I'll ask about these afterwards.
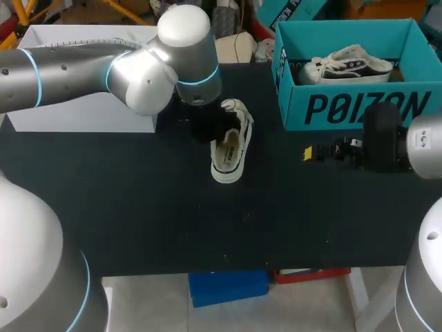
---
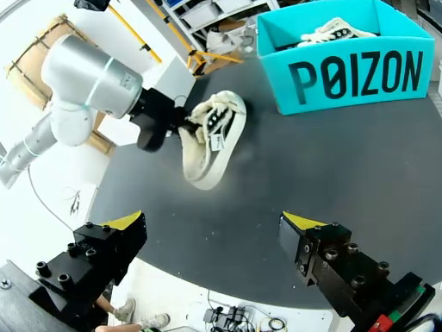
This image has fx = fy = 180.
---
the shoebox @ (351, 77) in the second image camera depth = 9.6 inches
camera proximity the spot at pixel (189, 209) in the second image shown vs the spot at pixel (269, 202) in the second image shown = The spot at pixel (269, 202) in the second image shown
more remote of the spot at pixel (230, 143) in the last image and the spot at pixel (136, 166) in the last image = The spot at pixel (136, 166) in the last image
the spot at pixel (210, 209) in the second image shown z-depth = 14.5 inches
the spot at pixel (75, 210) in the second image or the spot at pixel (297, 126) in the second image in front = The spot at pixel (297, 126) in the second image
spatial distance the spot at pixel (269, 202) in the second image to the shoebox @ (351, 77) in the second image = 11.0 inches
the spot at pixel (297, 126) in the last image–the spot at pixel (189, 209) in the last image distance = 11.6 inches
